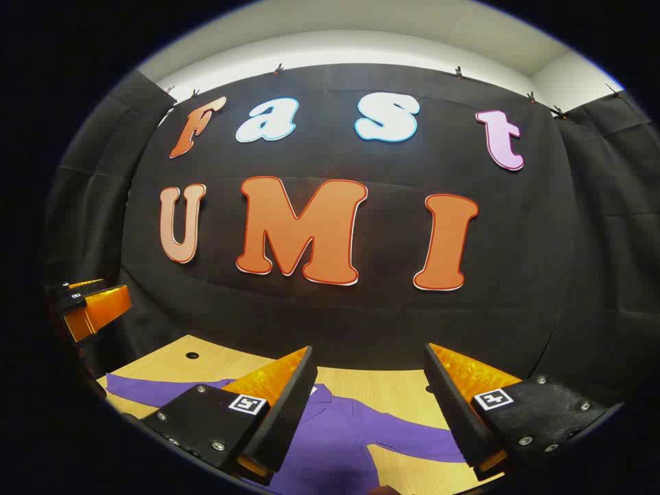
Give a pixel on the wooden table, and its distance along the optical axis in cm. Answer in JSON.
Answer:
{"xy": [397, 392], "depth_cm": 53.2}

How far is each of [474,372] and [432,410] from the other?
0.59 meters

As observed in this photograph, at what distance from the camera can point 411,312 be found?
1.955ft

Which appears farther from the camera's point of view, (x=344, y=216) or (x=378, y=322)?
(x=378, y=322)

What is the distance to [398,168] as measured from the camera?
528 millimetres

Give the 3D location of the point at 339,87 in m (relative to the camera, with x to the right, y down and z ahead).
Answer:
(0.002, -0.584, 0.540)

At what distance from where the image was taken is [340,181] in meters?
0.55

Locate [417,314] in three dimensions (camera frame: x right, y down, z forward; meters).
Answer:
(0.256, 0.228, 0.595)

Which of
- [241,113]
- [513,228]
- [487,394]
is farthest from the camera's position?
[241,113]

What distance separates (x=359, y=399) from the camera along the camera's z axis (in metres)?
0.50

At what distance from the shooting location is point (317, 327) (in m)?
0.64

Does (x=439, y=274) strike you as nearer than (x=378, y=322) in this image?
Yes

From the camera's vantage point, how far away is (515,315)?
1.786 feet

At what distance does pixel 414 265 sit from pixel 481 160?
416 mm

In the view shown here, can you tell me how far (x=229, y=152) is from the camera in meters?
0.59

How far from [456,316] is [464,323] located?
50 mm

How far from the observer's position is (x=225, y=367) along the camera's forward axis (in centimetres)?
60.0

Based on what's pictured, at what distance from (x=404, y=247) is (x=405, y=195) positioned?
0.15 meters
